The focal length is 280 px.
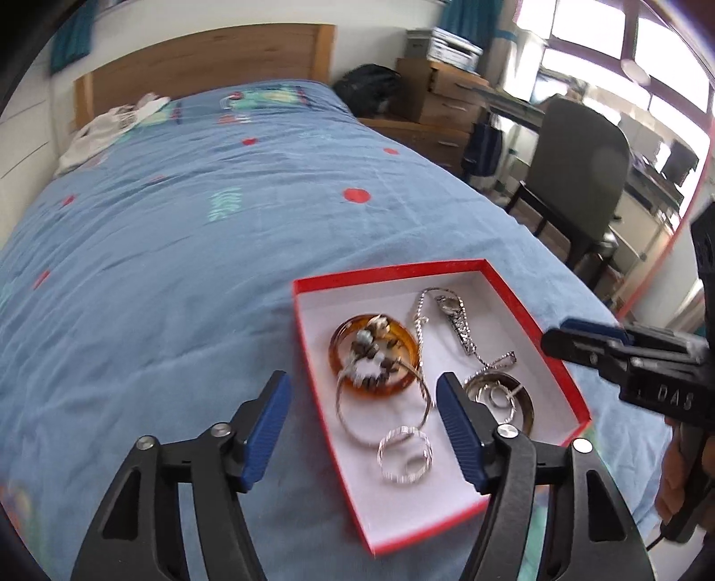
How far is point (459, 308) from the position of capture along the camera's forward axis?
25.8cm

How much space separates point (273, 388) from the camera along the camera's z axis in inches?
3.90

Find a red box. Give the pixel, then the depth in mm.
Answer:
(524, 317), 234 mm

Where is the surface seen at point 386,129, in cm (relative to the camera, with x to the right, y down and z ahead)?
(12.6, -96.8, 130.0)

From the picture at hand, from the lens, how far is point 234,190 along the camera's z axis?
0.379m

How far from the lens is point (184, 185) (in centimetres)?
37.8

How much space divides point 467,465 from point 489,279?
239mm

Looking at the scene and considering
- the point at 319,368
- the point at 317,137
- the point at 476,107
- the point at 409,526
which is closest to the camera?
the point at 409,526

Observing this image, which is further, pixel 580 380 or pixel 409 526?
pixel 580 380

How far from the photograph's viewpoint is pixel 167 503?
0.047 m

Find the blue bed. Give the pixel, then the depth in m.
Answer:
(179, 268), 0.249 m

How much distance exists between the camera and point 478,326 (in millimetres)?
260

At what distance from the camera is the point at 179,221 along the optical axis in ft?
1.014

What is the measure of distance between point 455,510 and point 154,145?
102.5cm

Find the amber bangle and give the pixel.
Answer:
[342, 353]

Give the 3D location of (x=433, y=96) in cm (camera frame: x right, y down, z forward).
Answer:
(40.1, -119.3, 120.6)

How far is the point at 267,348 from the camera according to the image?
20.6 centimetres

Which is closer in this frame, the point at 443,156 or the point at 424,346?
the point at 424,346

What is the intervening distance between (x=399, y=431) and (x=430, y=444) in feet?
0.081

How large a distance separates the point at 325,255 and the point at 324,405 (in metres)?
0.165
